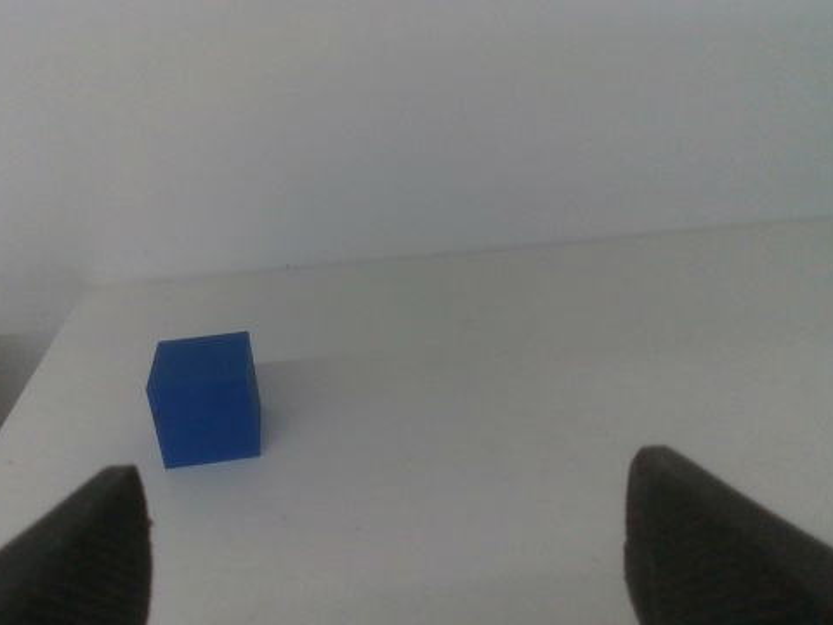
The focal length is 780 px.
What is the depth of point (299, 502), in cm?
38.7
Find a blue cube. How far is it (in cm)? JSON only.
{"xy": [202, 388], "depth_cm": 39.7}
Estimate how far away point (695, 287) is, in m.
0.559
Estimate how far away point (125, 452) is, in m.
0.436
